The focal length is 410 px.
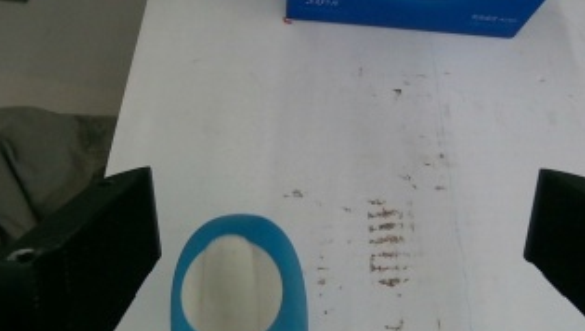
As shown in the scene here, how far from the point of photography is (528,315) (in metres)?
0.314

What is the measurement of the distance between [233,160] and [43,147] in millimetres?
231

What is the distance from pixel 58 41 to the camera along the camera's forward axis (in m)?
1.207

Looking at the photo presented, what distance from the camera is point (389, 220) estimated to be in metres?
0.339

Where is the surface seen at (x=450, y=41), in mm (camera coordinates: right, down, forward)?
(166, -130, 418)

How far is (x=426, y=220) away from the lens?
0.341m

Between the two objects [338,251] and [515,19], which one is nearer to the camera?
[338,251]

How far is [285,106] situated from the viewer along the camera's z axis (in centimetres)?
37.8

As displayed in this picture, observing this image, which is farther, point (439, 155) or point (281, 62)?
point (281, 62)

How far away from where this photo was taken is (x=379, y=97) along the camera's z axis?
386 millimetres

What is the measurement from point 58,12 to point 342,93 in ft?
4.002

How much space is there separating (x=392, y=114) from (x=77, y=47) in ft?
3.743

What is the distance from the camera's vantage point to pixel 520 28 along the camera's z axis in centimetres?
41.0

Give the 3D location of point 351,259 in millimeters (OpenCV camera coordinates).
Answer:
(48, 76, 325)

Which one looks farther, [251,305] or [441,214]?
[441,214]

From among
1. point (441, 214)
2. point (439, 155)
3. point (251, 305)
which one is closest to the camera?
point (251, 305)

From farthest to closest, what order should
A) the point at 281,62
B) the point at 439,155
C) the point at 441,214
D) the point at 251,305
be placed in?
the point at 281,62 > the point at 439,155 > the point at 441,214 > the point at 251,305

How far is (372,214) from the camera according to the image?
34.0 centimetres

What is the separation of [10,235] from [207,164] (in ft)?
0.793

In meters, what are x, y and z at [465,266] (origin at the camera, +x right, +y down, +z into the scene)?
(0.142, 0.083, 0.327)

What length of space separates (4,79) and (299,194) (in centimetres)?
118.3

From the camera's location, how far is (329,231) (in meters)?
0.333

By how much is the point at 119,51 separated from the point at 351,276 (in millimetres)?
1128
